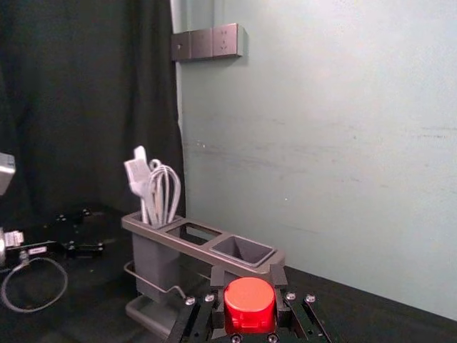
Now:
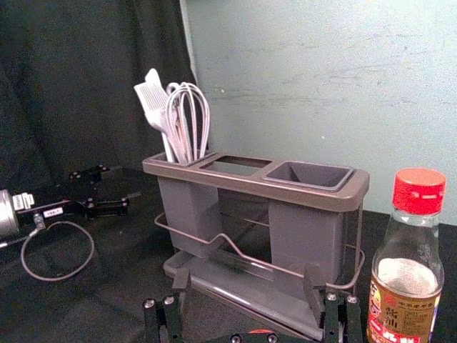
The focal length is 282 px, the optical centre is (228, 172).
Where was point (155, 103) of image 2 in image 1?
[139, 176]
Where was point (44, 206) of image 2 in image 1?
[31, 245]
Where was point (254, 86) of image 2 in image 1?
[231, 147]
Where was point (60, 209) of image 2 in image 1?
[44, 248]
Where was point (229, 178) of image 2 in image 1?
[186, 245]
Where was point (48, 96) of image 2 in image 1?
[46, 135]
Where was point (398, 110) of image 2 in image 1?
[348, 185]
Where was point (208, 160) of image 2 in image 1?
[174, 225]
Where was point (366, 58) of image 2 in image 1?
[324, 139]
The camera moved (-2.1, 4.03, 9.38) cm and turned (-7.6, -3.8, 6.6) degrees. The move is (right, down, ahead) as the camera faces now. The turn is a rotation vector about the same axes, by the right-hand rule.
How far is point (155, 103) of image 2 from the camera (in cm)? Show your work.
In image 1: (139, 176)
Lens distortion: small
With the camera's turn undone = (139, 176) rotated by (7.6, 3.8, -6.6) degrees = (158, 148)
Parallax in y = 148 - 103 = 45 px
Pixels from centre = 148 - 172 = -24 px
Depth = (focal length * move down - pixels from centre * move ahead) / parallax = (282 * 4.03 - (-24) * 9.38) / 45 = (1136.46 - (-225.12)) / 45 = 1361.58 / 45 = 30.3 cm
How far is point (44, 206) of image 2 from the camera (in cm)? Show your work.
In image 1: (31, 245)
Lens distortion: small
With the camera's turn undone = (31, 245) rotated by (7.6, 3.8, -6.6) degrees = (70, 224)
Parallax in x = 70 - 44 = 26 px
Pixels from centre = 70 - 228 = -158 px
Depth = (focal length * move right - pixels from centre * move ahead) / parallax = (282 * (-2.1) - (-158) * 9.38) / 26 = (-592.2 - (-1482.04)) / 26 = 889.84 / 26 = 34.2 cm
